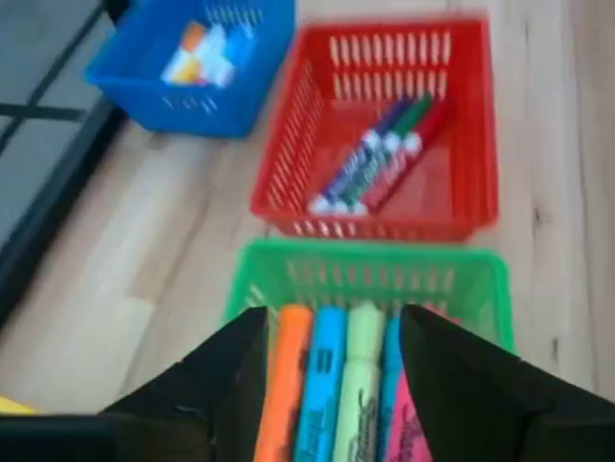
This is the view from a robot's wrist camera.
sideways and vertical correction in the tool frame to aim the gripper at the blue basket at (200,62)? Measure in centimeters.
To line the gripper up with the blue basket at (200,62) in its own frame, it should move 8.7cm left and 7.6cm up.

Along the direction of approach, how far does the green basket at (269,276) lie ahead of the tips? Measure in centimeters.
9.8cm forward.

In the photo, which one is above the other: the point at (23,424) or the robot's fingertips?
The robot's fingertips appear above the point at (23,424) in the photo.

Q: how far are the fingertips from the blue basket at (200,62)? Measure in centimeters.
I estimate 30.4cm.

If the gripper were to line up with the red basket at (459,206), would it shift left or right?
It's right for the red basket at (459,206).

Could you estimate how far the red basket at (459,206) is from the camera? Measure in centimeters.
The red basket at (459,206) sits about 24.2cm away.

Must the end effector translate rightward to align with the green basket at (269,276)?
no

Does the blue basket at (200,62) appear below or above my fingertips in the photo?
In the photo, the blue basket at (200,62) is above the fingertips.

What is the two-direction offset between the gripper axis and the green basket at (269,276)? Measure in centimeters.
It's 2.4cm left and 2.8cm down in the gripper's frame.

